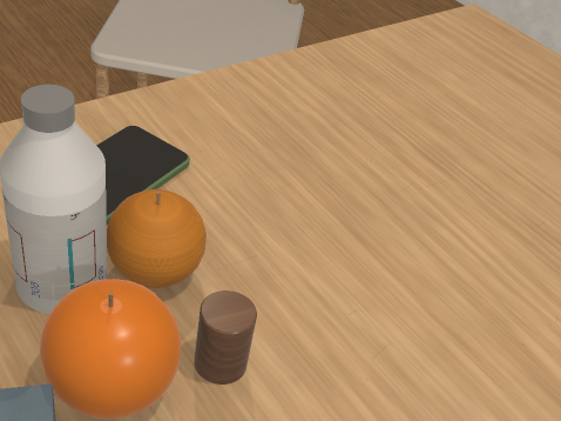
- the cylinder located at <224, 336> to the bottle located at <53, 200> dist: 5 inches.
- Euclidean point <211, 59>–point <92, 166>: 48 inches.
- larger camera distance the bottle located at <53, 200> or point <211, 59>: Point <211, 59>.
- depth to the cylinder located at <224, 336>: 17 inches.
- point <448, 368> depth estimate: 20 inches.
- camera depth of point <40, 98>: 16 inches.
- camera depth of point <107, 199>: 23 inches.
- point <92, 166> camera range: 17 inches.
